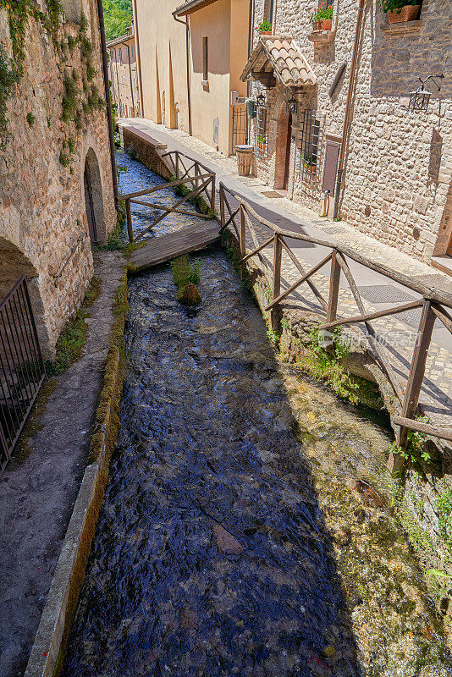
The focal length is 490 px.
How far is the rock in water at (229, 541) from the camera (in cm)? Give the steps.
Edge pixels: (213, 526), (241, 551)
True size ≈ 33.7 cm
Apparent size = √((241 - 213)² + (551 - 526)²) = 38 px
Depth = focal length × true size / apparent size = 490 × 33.7 / 38 = 434.6 cm
